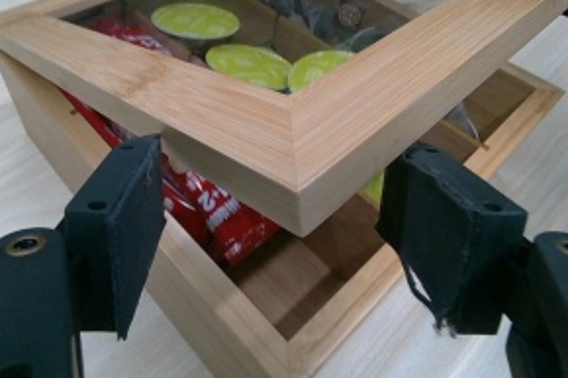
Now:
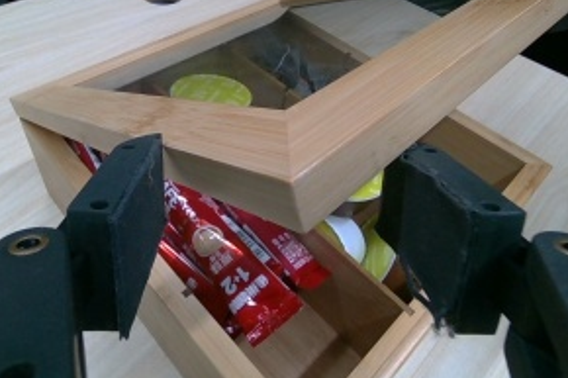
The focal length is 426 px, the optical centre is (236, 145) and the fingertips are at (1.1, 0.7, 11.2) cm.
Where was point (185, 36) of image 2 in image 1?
out of view
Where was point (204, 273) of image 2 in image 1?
[181, 192]
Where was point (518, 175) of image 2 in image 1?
[527, 99]
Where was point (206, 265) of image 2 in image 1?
[183, 182]
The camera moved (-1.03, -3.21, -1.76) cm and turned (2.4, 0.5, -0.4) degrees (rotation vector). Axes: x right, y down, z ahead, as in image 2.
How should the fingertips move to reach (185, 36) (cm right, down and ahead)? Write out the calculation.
Match in image 1: out of view, so can't triangulate
Depth by eye ≈ 30.4 cm
Right of the camera = (x - centre x) · depth / focal length = (185 - 236) · 30.4 / 426 = -3.6 cm
Down from the camera = (y - centre y) · depth / focal length = (36 - 145) · 30.4 / 426 = -7.8 cm
Offset = (right, down, depth) - fingertips = (-3.6, -7.8, 30.4) - (1.1, 0.7, 11.2) = (-4.7, -8.5, 19.2) cm
Between the fingers? no
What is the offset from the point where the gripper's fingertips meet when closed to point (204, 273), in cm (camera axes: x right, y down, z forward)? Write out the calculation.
Match in image 1: (181, 192)
Lens distortion: small
Corrected for the turn = (181, 192) rotated by (-2.4, -0.5, 0.4) degrees = (177, 210)
Disparity in y = 210 - 273 = -63 px
Pixels from centre = 210 - 145 = 65 px
Depth = (focal length · move down - pixels from centre · move ahead) / disparity = (426 · (-3.21) - 65 · (-1.76)) / (-63) = (-1367.46 - (-114.4)) / (-63) = -1253.06 / (-63) = 19.9 cm
Right of the camera = (x - centre x) · depth / focal length = (204 - 236) · 19.9 / 426 = -1.5 cm
Down from the camera = (y - centre y) · depth / focal length = (273 - 145) · 19.9 / 426 = 6.0 cm
Offset = (right, down, depth) - fingertips = (-1.5, 6.0, 19.9) - (1.1, 0.7, 11.2) = (-2.6, 5.3, 8.7) cm
Between the fingers? no
